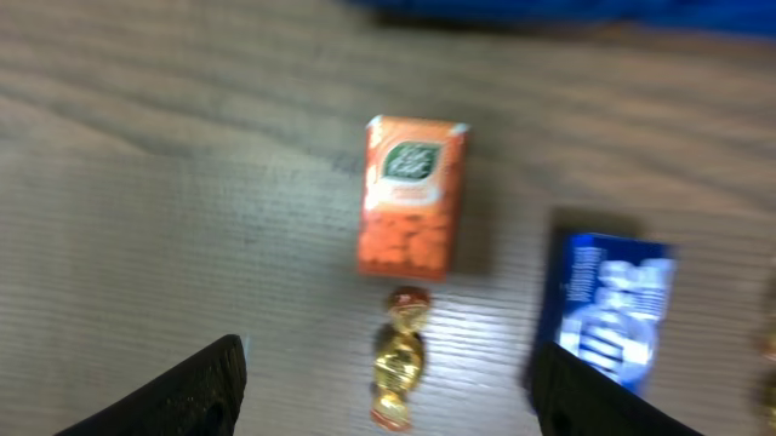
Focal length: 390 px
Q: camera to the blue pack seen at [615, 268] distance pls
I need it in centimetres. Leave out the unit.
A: 15.4
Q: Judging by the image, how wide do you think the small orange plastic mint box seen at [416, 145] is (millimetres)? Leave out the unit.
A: 37
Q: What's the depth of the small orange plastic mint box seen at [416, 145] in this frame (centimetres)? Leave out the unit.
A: 15.5
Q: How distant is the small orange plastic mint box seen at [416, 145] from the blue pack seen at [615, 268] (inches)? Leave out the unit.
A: 3.6
